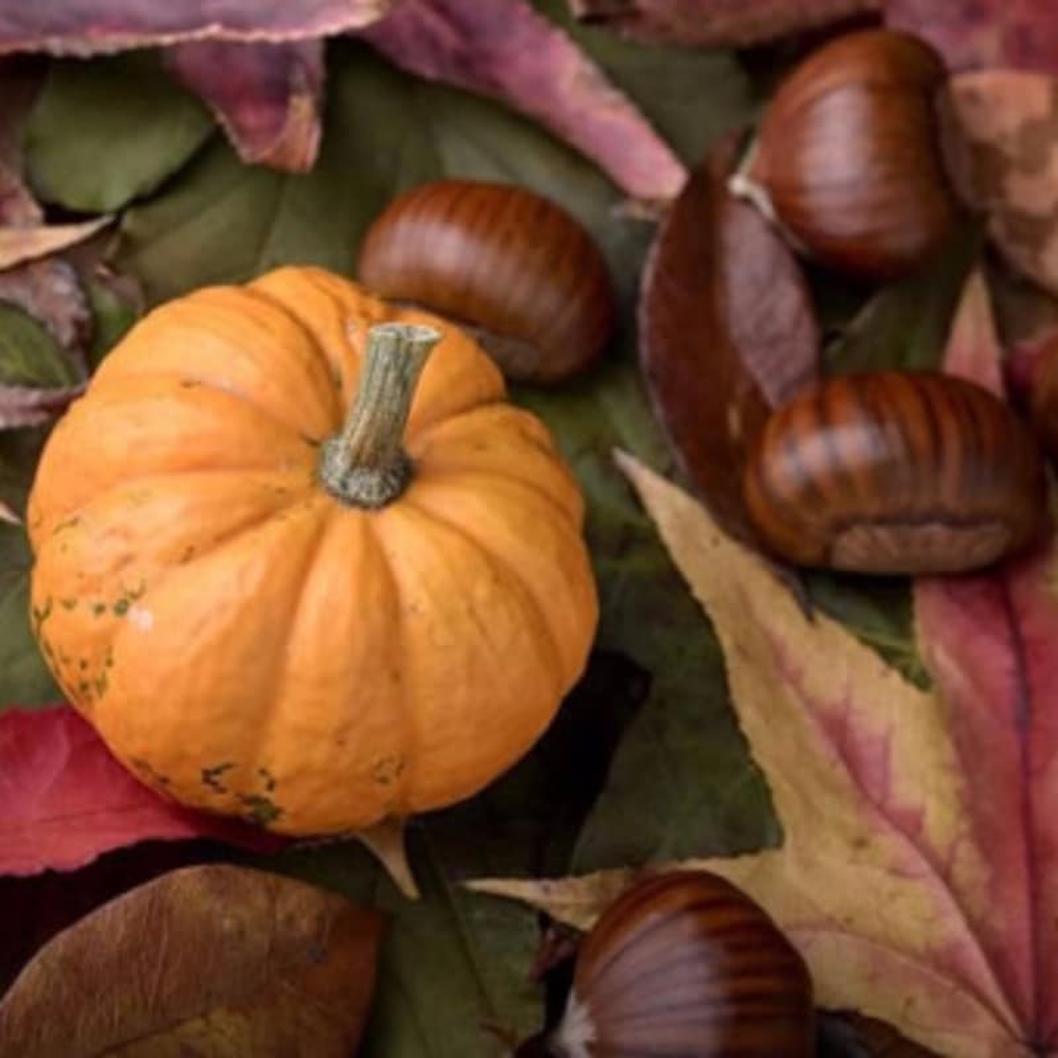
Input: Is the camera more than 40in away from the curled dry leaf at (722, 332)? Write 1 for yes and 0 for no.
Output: 0
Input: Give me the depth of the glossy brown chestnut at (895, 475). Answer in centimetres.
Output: 36.0cm
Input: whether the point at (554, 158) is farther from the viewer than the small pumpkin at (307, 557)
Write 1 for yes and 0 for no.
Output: 1
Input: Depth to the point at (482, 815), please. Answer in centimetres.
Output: 35.8cm
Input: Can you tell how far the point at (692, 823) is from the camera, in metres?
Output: 0.354m
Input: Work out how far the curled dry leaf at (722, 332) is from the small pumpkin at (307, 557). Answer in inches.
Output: 3.4in
